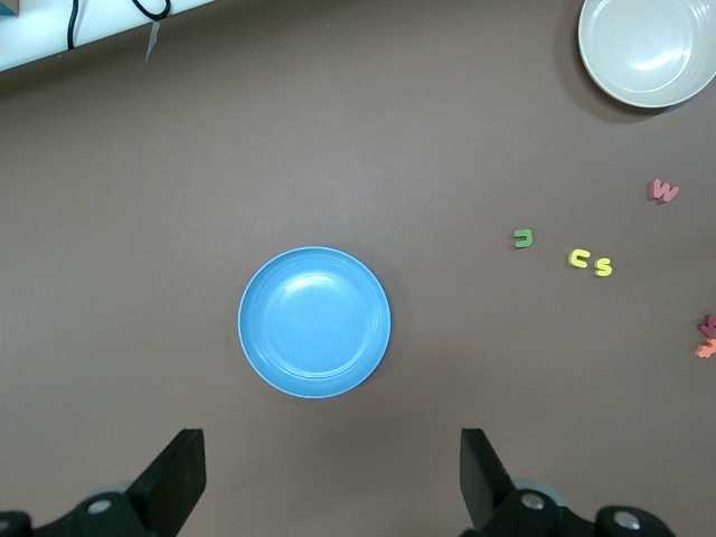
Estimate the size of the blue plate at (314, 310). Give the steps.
Physical size ≈ 19.7 cm
Edge pixels: (238, 322), (389, 322)
Size in the image = 389 - 238 = 151 px
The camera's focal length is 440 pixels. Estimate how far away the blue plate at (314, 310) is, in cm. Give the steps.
Depth = focal length · physical size / size in the image = 440 · 19.7 / 151 = 57.4 cm
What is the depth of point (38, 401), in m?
0.587
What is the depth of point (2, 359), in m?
0.585
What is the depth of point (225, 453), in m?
0.590
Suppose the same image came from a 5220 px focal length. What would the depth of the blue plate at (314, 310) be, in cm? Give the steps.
Depth = focal length · physical size / size in the image = 5220 · 19.7 / 151 = 681.0 cm
